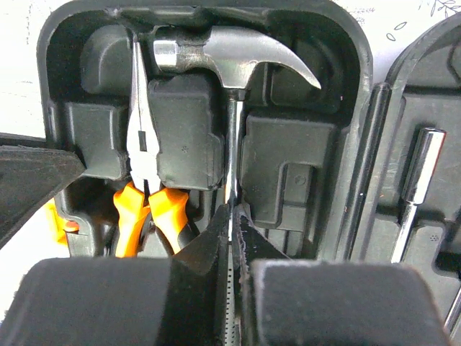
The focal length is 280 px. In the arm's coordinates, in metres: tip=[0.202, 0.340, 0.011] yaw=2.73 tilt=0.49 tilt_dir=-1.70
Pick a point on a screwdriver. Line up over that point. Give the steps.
Screwdriver: at (431, 138)
Spot straight below the gripper: (231, 211)
Error right in the picture ≈ 0.087 m
Error up in the picture ≈ 0.043 m
Picture right, in the arm's axes = (cos(yaw), sin(yaw)) = (cos(2.73), sin(2.73)) = (-0.916, 0.400)
Picture up, in the arm's axes = (-sin(yaw), cos(yaw)) = (-0.400, -0.916)
Move = error right × picture right + error up × picture up = 0.087 × (-0.916, 0.400) + 0.043 × (-0.400, -0.916) = (-0.097, -0.005) m
Goal = tip + move = (0.202, 0.340) + (-0.097, -0.005) = (0.105, 0.335) m
Length of the move = √((-0.097)² + (-0.005)²) = 0.097 m
Lined up before the move (within 0.02 m)? 0.097 ≥ 0.02, so no
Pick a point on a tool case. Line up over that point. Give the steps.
Tool case: at (327, 151)
Spot straight below the gripper: (231, 211)
Error right in the picture ≈ 0.044 m
Error up in the picture ≈ 0.038 m
Picture right, in the arm's axes = (cos(yaw), sin(yaw)) = (cos(2.73), sin(2.73)) = (-0.916, 0.400)
Picture up, in the arm's axes = (-sin(yaw), cos(yaw)) = (-0.400, -0.916)
Move = error right × picture right + error up × picture up = 0.044 × (-0.916, 0.400) + 0.038 × (-0.400, -0.916) = (-0.056, -0.017) m
Goal = tip + move = (0.202, 0.340) + (-0.056, -0.017) = (0.146, 0.323) m
Length of the move = √((-0.056)² + (-0.017)²) = 0.059 m
Lined up before the move (within 0.02 m)? 0.059 ≥ 0.02, so no
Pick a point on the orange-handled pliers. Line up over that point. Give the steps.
Orange-handled pliers: at (167, 202)
Spot straight below the gripper: (231, 211)
Error right in the picture ≈ -0.033 m
Error up in the picture ≈ 0.005 m
Picture right, in the arm's axes = (cos(yaw), sin(yaw)) = (cos(2.73), sin(2.73)) = (-0.916, 0.400)
Picture up, in the arm's axes = (-sin(yaw), cos(yaw)) = (-0.400, -0.916)
Move = error right × picture right + error up × picture up = -0.033 × (-0.916, 0.400) + 0.005 × (-0.400, -0.916) = (0.028, -0.018) m
Goal = tip + move = (0.202, 0.340) + (0.028, -0.018) = (0.230, 0.322) m
Length of the move = √(0.028² + (-0.018)²) = 0.033 m
Lined up before the move (within 0.02 m)? 0.033 ≥ 0.02, so no
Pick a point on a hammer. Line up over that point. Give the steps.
Hammer: at (229, 50)
Spot straight below the gripper: (231, 211)
Error right in the picture ≈ 0.001 m
Error up in the picture ≈ 0.078 m
Picture right, in the arm's axes = (cos(yaw), sin(yaw)) = (cos(2.73), sin(2.73)) = (-0.916, 0.400)
Picture up, in the arm's axes = (-sin(yaw), cos(yaw)) = (-0.400, -0.916)
Move = error right × picture right + error up × picture up = 0.001 × (-0.916, 0.400) + 0.078 × (-0.400, -0.916) = (-0.032, -0.071) m
Goal = tip + move = (0.202, 0.340) + (-0.032, -0.071) = (0.170, 0.269) m
Length of the move = √((-0.032)² + (-0.071)²) = 0.078 m
Lined up before the move (within 0.02 m)? 0.078 ≥ 0.02, so no
